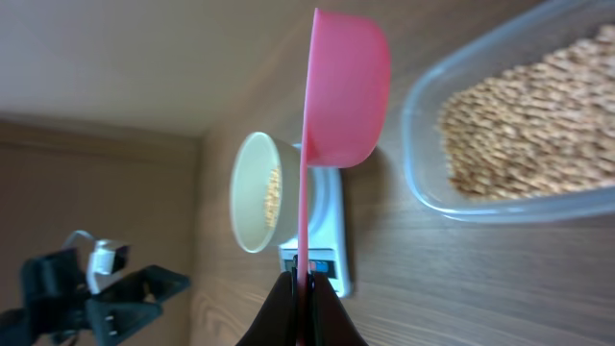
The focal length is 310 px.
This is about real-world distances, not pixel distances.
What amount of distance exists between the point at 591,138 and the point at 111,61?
808 millimetres

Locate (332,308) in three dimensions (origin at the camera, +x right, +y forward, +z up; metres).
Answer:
(0.006, 0.069, -0.030)

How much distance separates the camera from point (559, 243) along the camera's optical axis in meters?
0.219

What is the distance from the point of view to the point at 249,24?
602 mm

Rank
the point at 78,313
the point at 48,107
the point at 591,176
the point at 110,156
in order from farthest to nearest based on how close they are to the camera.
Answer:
1. the point at 110,156
2. the point at 48,107
3. the point at 78,313
4. the point at 591,176

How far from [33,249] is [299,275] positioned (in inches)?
44.62

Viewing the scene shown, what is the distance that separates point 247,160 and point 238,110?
0.375 meters

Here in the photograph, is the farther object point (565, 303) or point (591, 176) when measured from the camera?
point (565, 303)

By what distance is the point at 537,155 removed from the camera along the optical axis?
0.700 ft

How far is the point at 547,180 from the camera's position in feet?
0.674

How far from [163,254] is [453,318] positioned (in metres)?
1.007

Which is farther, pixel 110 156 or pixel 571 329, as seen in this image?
pixel 110 156

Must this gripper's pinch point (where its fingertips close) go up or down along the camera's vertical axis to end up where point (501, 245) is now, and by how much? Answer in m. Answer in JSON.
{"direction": "down", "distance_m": 0.024}

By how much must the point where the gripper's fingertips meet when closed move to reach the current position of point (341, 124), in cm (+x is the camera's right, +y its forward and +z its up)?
(1.5, 2.5, 5.3)

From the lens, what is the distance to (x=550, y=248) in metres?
0.224

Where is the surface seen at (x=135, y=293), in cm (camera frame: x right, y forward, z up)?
(-26.7, 49.0, -19.2)

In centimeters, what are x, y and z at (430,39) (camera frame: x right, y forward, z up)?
(13.4, 32.8, 14.1)

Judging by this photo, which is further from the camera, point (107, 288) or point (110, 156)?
point (110, 156)

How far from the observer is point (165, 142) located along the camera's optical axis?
43.84 inches

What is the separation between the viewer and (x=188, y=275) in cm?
109.5

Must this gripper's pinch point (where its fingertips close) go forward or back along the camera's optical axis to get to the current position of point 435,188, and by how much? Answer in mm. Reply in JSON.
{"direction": "forward", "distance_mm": 146}

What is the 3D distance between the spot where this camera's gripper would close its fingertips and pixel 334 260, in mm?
318

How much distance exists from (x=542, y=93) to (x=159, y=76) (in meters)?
0.772

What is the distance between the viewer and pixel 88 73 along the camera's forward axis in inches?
28.46

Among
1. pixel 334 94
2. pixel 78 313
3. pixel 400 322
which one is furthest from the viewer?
pixel 78 313

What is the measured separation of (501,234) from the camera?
0.252 metres

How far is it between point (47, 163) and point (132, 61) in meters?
0.511
